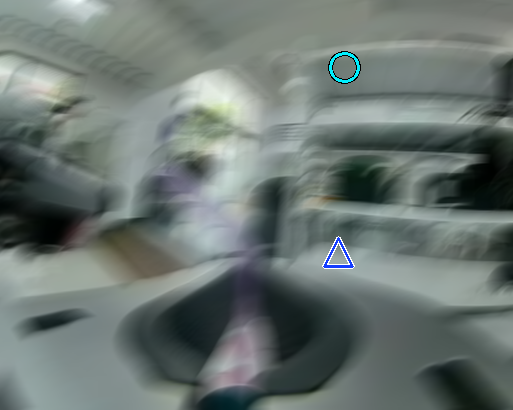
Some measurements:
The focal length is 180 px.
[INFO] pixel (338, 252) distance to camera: 1.3 m.
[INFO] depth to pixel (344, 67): 0.8 m.
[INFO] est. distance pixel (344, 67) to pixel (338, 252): 1.2 m.
